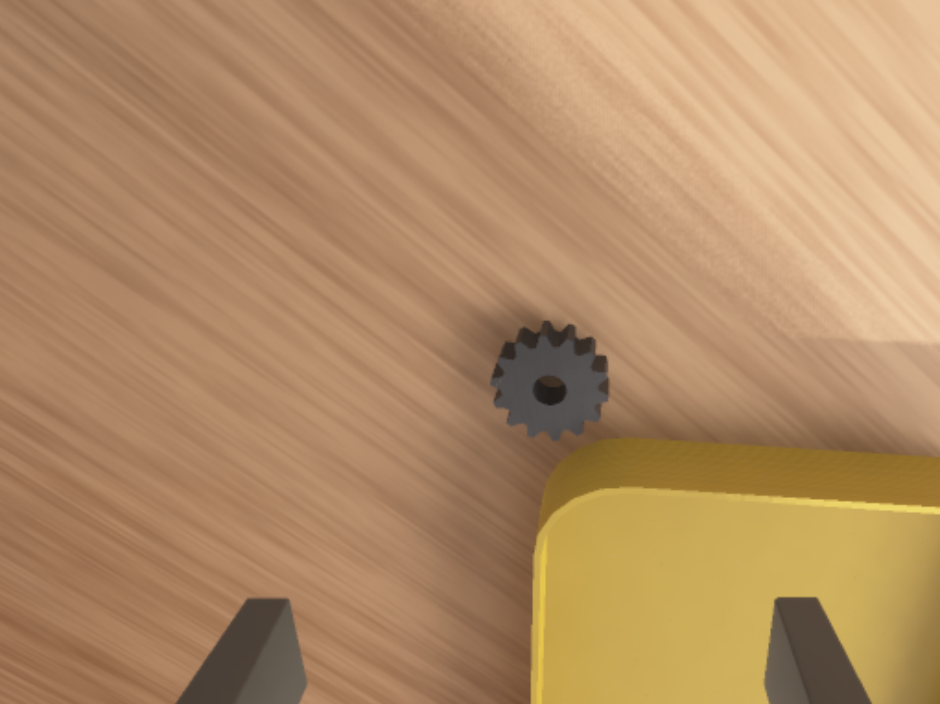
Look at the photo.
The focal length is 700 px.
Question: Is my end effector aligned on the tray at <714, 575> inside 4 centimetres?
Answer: No.

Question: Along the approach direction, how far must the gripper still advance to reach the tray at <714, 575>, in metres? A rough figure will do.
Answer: ~0.10 metres.

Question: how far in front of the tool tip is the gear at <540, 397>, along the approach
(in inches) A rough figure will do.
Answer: ~4 inches.

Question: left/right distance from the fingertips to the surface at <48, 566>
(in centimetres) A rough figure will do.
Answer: Left: 20 centimetres.

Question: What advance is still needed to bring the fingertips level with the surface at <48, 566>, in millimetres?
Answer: ~115 millimetres.

